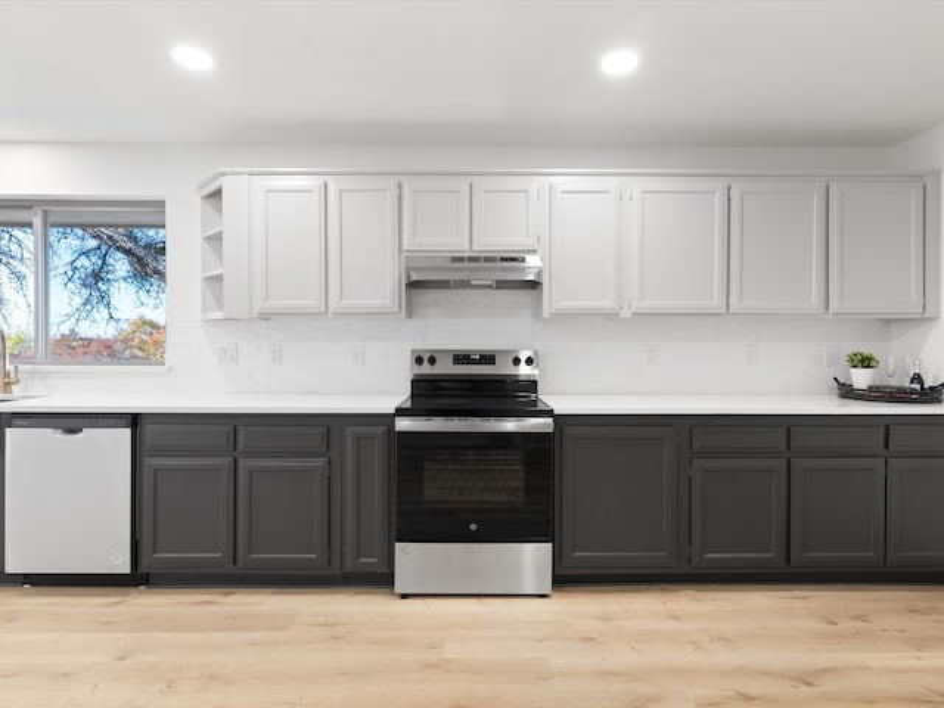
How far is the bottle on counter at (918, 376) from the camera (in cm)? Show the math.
Endpoints: (913, 359), (920, 391)
Actual span ≈ 18.1 cm
Span in the image = √((920 − 913)² + (391 − 359)²) = 33 px
Focal length ≈ 610 px
Distance from the camera = focal length × actual span ÷ span in the image = 610 × 18.1 ÷ 33 = 334.6 cm
